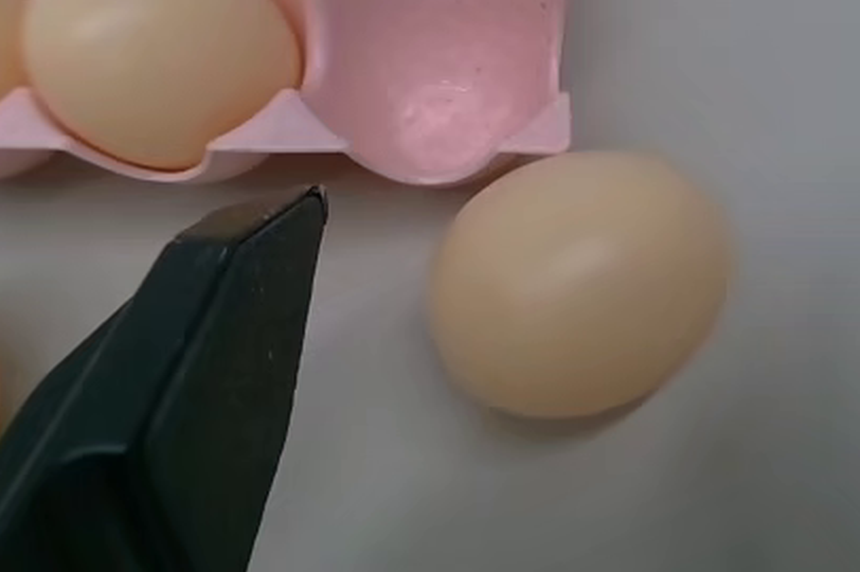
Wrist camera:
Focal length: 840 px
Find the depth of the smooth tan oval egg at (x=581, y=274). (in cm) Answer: About 11.0 cm
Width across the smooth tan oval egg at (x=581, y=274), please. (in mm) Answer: About 42 mm
